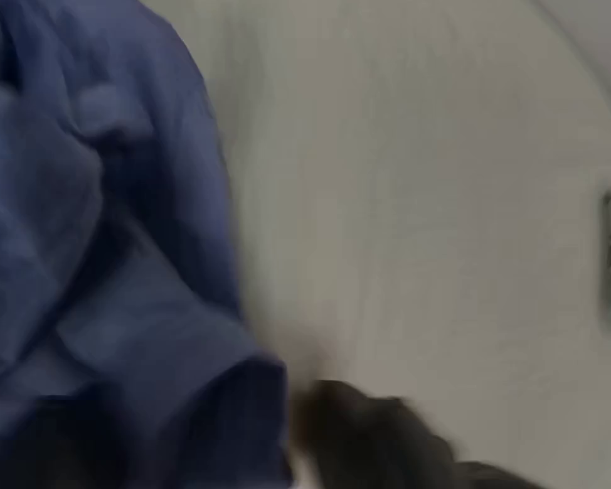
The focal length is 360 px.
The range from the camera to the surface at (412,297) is eleven centimetres.
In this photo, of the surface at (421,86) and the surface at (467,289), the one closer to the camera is the surface at (467,289).
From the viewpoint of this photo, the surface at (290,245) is eleven centimetres away.
